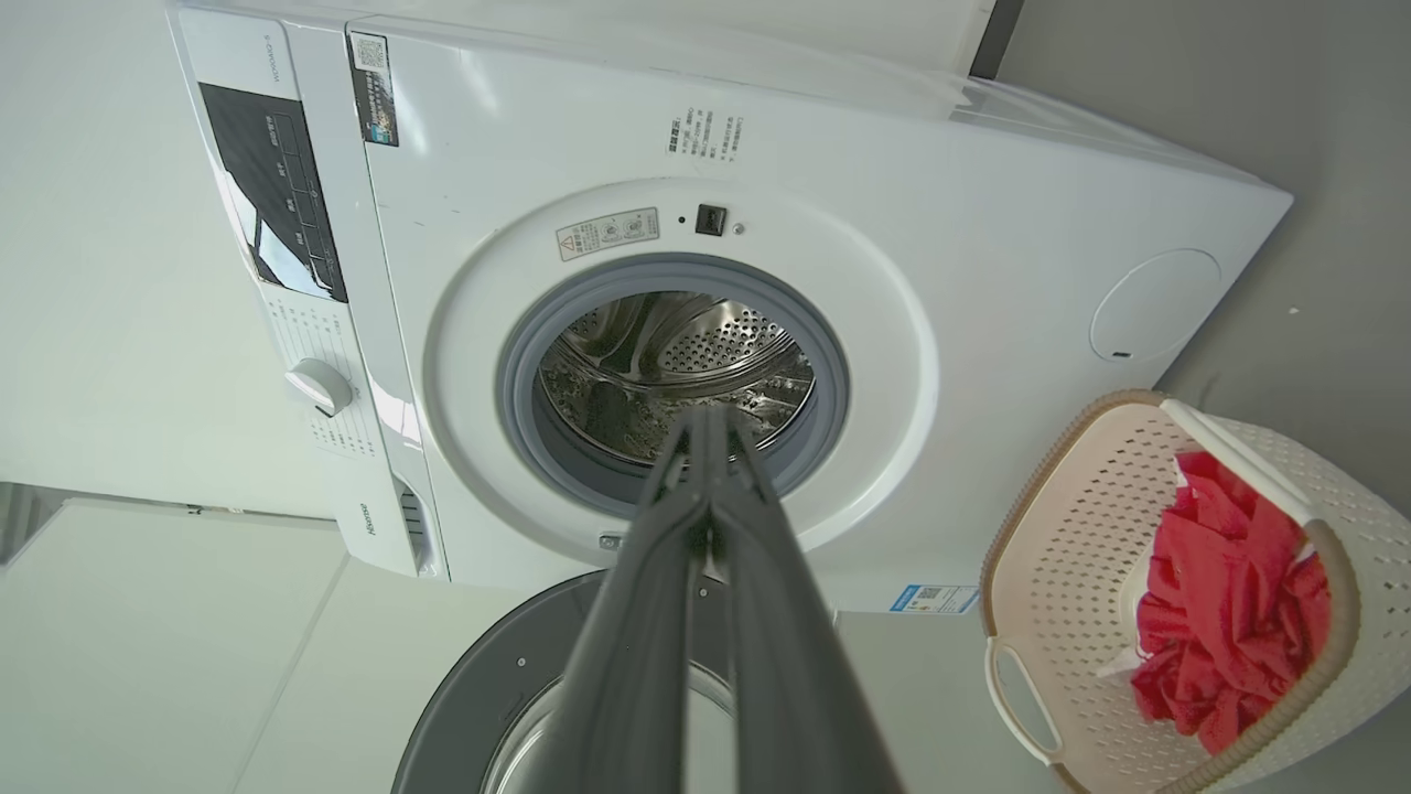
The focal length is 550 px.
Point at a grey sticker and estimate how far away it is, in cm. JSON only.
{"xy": [629, 227], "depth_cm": 42.4}
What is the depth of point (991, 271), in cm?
43.6
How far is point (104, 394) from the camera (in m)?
1.200
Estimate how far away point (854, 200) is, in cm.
39.6
